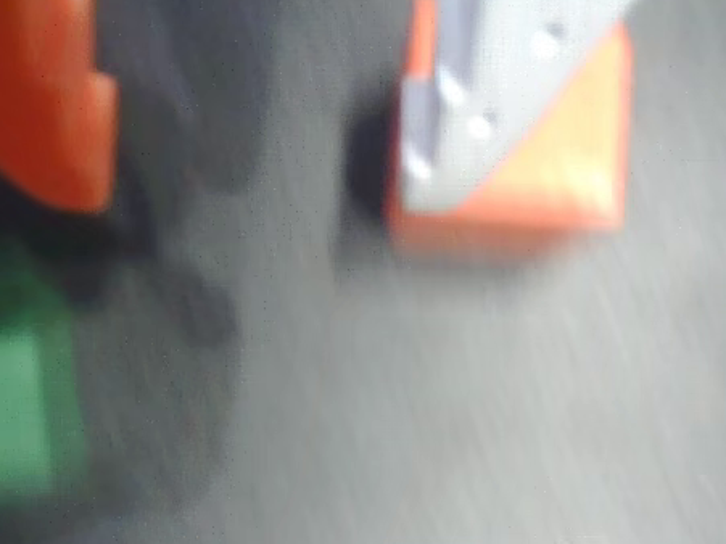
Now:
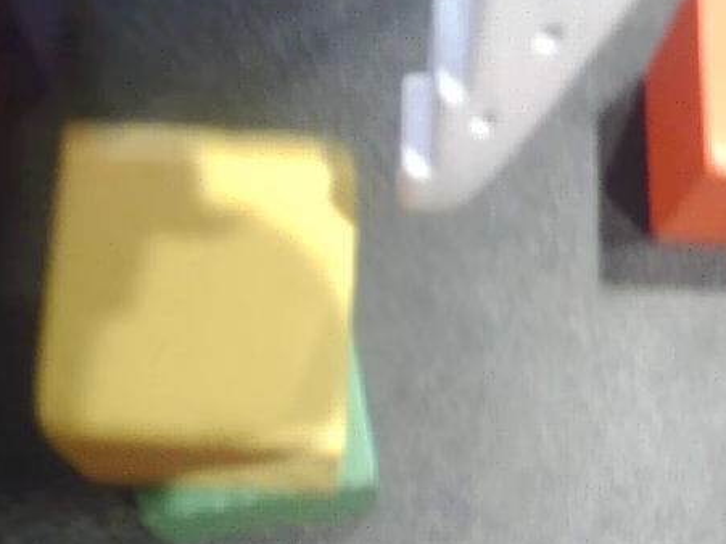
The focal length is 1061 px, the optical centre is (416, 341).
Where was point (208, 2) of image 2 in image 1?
out of view
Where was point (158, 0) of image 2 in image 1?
out of view
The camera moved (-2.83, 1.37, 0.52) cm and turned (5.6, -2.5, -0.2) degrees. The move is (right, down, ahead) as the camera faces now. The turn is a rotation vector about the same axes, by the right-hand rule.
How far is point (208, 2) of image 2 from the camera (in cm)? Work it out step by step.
Same point in image 1: out of view, so can't triangulate
Depth by eye ≈ 10.9 cm
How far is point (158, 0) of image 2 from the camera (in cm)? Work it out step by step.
Same point in image 1: out of view, so can't triangulate
Depth by eye ≈ 10.8 cm
